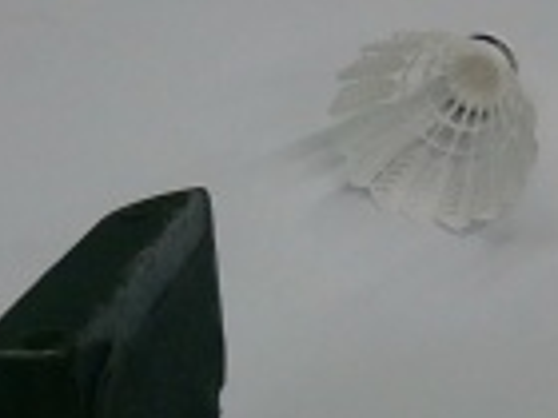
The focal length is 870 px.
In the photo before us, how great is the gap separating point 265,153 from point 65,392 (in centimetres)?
23.0

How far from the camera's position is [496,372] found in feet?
0.773

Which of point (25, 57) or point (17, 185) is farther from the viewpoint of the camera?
point (25, 57)

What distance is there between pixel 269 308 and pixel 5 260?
7.7 cm

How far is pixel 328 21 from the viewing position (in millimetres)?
356

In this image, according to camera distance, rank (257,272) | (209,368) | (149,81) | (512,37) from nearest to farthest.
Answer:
(209,368)
(257,272)
(149,81)
(512,37)

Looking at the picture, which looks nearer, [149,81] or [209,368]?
[209,368]

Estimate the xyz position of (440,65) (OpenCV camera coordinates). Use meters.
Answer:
(0.051, -0.045, 0.270)

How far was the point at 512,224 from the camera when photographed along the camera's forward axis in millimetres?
276

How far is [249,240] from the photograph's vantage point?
10.72 inches

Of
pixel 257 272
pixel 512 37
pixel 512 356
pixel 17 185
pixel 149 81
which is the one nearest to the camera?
pixel 512 356

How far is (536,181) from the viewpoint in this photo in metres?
0.291

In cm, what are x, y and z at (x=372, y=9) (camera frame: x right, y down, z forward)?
(4.0, -8.2, 36.3)

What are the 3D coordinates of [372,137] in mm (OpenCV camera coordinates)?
(31, -23, 282)

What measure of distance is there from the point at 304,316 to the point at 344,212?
44 mm

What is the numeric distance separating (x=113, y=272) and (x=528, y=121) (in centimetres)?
19.6

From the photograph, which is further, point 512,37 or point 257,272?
point 512,37

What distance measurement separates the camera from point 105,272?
0.086 meters

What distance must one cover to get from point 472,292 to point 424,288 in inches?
0.58

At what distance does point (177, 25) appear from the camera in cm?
35.2

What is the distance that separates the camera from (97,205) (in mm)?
283

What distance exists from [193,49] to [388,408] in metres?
0.170

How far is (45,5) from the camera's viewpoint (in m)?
0.360
